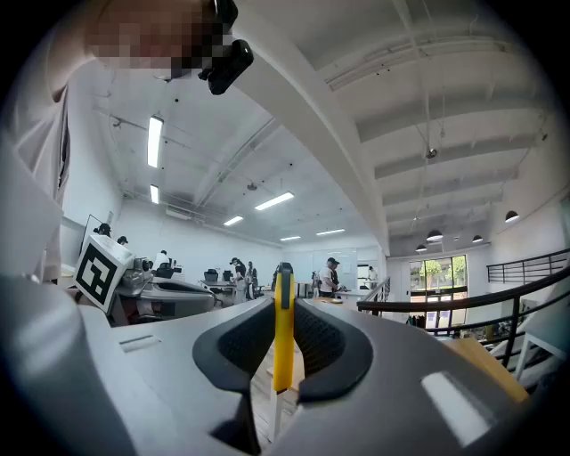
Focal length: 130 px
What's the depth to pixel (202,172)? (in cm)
approximately 303.7 centimetres
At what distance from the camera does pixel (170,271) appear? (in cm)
approximately 277.0 centimetres
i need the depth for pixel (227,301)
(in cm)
approximately 420.1 centimetres
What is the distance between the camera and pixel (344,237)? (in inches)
approximately 227.3 inches
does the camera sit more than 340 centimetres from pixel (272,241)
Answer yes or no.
yes
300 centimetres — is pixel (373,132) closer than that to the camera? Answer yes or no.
yes
